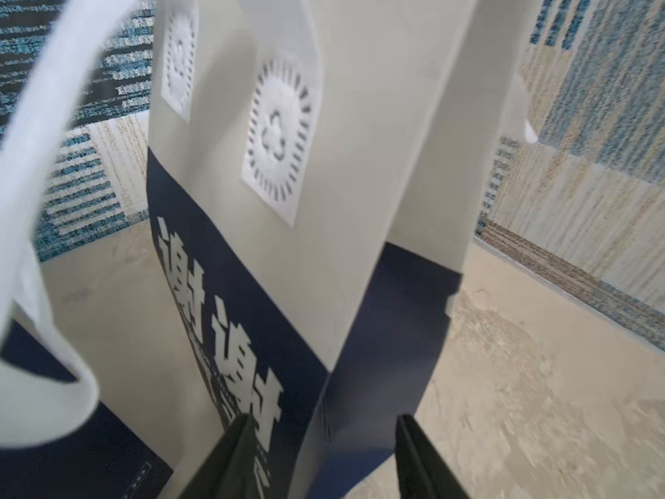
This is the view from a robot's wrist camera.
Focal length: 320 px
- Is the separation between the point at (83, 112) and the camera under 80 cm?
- yes
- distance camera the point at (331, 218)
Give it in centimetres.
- Somewhere near 6 cm.
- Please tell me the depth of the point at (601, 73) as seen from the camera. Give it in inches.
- It's about 12 in away.
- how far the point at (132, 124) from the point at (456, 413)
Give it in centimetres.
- Just about 42 cm.
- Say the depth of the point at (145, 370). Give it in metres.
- Roughly 0.26 m from the viewpoint.
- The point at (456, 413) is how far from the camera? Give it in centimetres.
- It's roughly 24 cm from the lens.
